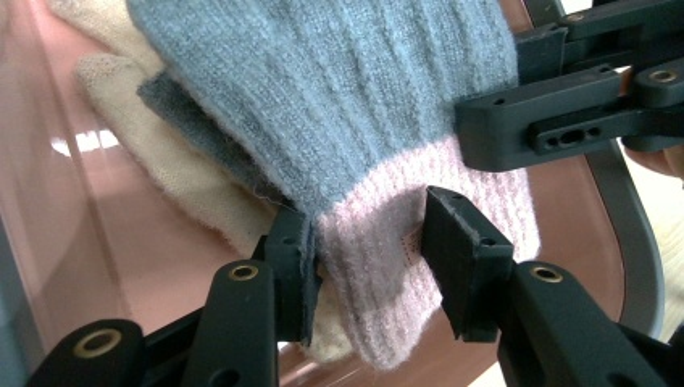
Question: Give the depth of the pale pink ribbed cuff near (404,258) relative to the camera. I need it in centimetres.
Answer: 9.6 centimetres.

Question: How far apart are the grey knit glove near (323,104) and the pale pink ribbed cuff near (404,258) in real space, point to point? I need it in centimetres.
Answer: 4.7 centimetres.

Question: Okay, how far behind the surface at (376,78) does the surface at (150,310) sit? I need it in centimetres.
Answer: 3.9 centimetres.

Question: need distance the surface at (636,207) to the surface at (400,212)
I need it in centimetres.
Answer: 11.1 centimetres.

